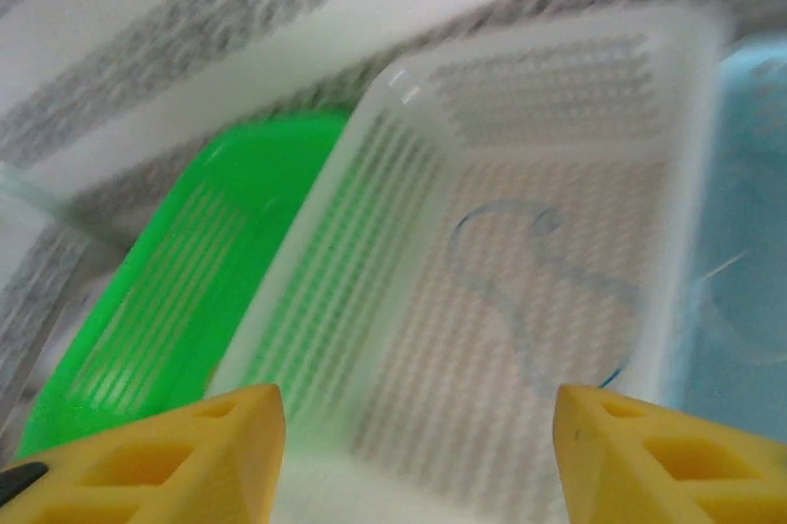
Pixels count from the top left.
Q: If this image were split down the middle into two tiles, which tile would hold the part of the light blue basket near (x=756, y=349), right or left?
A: right
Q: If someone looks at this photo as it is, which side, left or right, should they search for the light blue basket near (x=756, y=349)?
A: right
